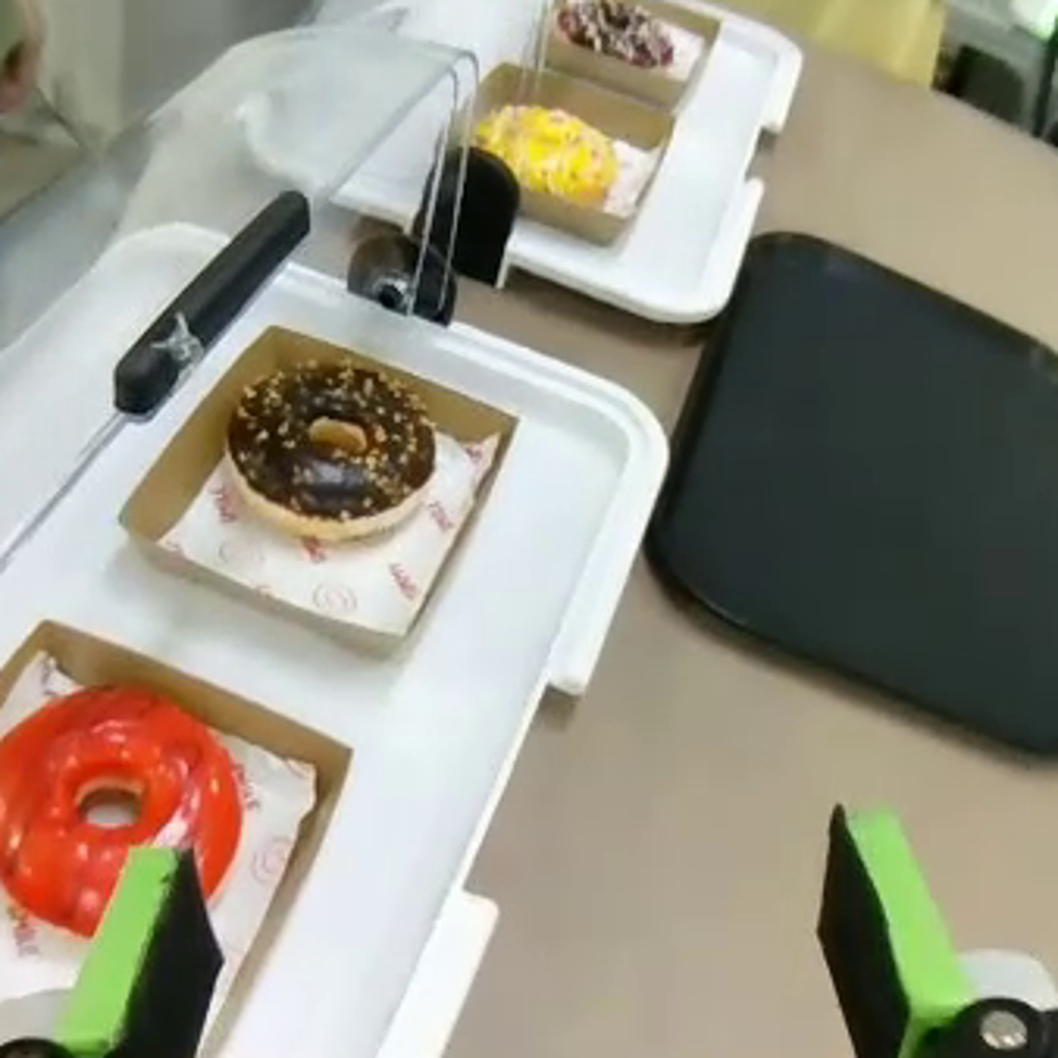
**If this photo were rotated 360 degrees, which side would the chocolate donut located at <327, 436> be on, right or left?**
left

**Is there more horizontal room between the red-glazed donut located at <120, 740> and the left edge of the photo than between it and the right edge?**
no

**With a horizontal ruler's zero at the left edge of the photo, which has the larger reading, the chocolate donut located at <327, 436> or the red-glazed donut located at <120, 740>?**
the chocolate donut

